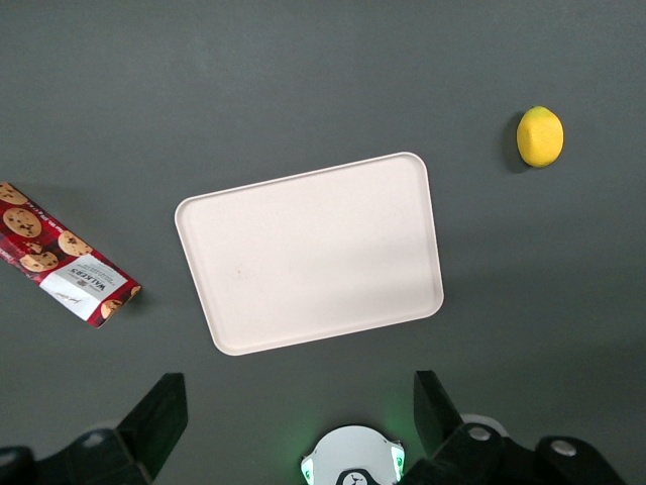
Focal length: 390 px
Is the spot at pixel [275, 419] in excess of 100 centimeters from the lens?
Answer:
no
How far from the camera would you say the spot at pixel [507, 386] is? [centimeters] Answer in a sentence.
Answer:
Along the camera's viewing axis, the spot at pixel [507, 386] is 65.5 centimeters out.
In this picture, how far from the camera is the spot at pixel [284, 118]? [centimeters] Answer in a sentence.
Answer:
The depth at the spot at pixel [284, 118] is 54.5 centimeters.
distance camera the spot at pixel [431, 272]
[centimeters] Answer in a sentence.
Answer:
From where the picture was taken, the spot at pixel [431, 272] is about 60.2 centimeters away.
